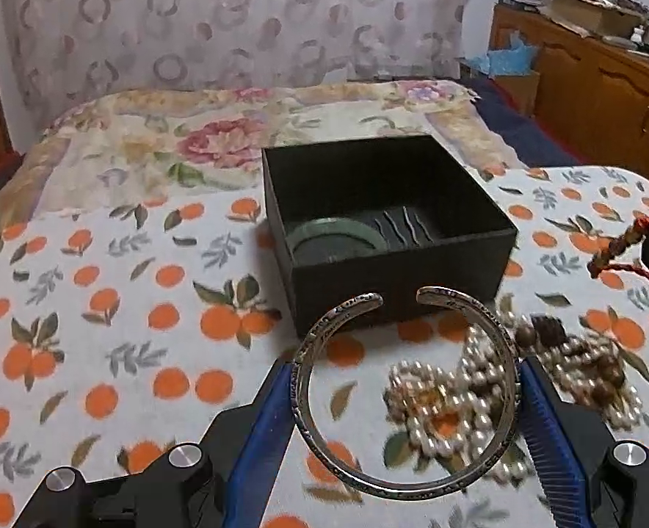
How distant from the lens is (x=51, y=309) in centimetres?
26.7

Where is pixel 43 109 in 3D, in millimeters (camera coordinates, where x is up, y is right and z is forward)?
(721, -1414, 1810)

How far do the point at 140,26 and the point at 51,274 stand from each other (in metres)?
1.878

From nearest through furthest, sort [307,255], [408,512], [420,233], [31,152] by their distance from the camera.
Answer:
[408,512], [307,255], [420,233], [31,152]

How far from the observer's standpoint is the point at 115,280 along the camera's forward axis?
0.951ft

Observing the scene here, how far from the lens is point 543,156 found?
1038 mm

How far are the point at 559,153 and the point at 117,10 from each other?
6.136ft

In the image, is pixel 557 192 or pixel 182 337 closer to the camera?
pixel 182 337

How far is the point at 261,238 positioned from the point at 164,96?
45.79 inches

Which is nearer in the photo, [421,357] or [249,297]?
[421,357]

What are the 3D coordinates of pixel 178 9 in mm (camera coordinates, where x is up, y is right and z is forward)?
(1098, -699, 1705)

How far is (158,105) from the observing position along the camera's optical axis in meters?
1.249

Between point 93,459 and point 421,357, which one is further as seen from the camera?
point 421,357

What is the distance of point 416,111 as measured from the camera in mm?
1255

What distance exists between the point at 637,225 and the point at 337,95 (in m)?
1.291

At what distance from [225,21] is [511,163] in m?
1.476

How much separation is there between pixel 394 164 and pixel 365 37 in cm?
191.7

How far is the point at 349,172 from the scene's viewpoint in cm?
32.9

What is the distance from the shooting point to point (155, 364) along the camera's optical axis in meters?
0.238

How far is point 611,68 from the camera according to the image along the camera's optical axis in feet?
4.342

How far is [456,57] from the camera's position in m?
2.023

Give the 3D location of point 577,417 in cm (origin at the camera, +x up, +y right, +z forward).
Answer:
(-3.4, 5.3, 8.2)

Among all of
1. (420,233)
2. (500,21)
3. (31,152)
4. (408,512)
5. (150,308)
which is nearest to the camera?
(408,512)
